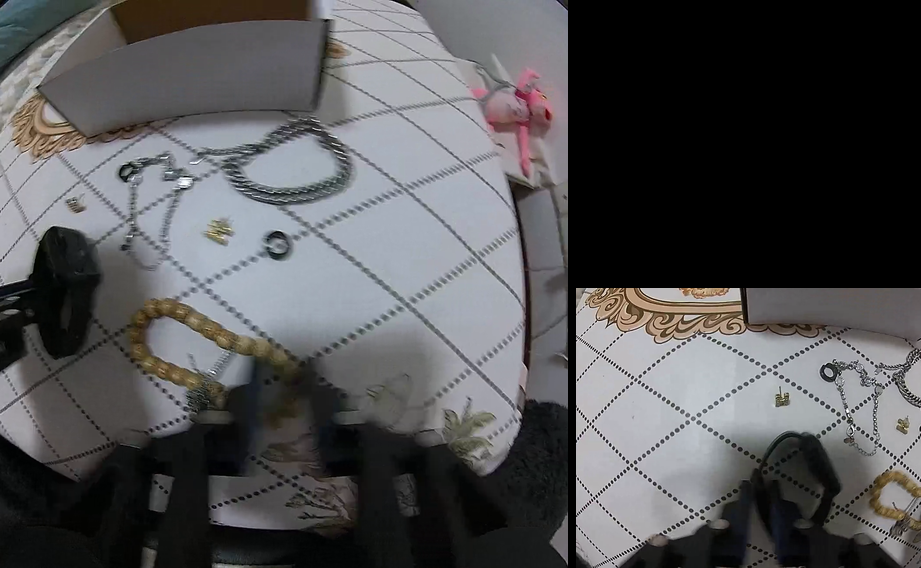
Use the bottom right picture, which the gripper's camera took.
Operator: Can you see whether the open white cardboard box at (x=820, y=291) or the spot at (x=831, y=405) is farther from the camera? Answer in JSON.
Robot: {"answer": "spot at (x=831, y=405)"}
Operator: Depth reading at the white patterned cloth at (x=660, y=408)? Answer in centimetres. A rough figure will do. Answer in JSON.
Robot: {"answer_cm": 13}
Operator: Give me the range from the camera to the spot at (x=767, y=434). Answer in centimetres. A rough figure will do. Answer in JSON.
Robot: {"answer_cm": 13}
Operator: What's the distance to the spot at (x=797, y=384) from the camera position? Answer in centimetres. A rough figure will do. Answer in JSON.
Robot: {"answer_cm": 13}
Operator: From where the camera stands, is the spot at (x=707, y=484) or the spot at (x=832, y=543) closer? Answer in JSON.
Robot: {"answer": "spot at (x=832, y=543)"}
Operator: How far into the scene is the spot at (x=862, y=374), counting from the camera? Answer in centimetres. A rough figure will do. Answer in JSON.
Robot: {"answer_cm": 13}
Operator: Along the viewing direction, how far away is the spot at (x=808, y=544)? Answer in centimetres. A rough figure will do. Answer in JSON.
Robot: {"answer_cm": 7}
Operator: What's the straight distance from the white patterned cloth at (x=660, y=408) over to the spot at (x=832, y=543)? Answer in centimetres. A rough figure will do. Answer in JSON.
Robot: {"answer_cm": 14}
